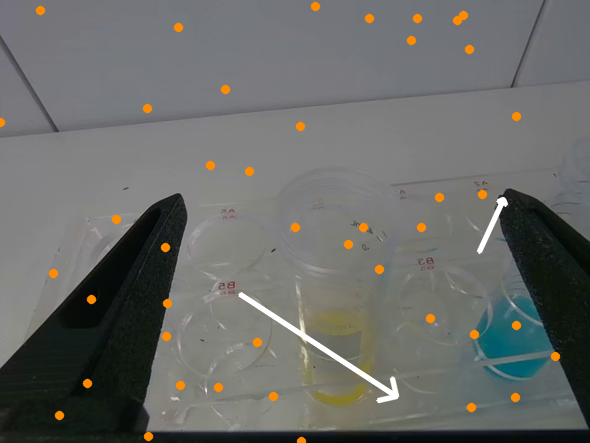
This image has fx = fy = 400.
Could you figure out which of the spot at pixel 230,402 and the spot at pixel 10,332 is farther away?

The spot at pixel 10,332.

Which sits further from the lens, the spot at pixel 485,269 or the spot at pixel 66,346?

The spot at pixel 485,269.

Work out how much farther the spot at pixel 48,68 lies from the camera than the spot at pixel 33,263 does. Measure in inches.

1.9 inches.

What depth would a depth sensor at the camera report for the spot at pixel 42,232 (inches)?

10.7 inches.

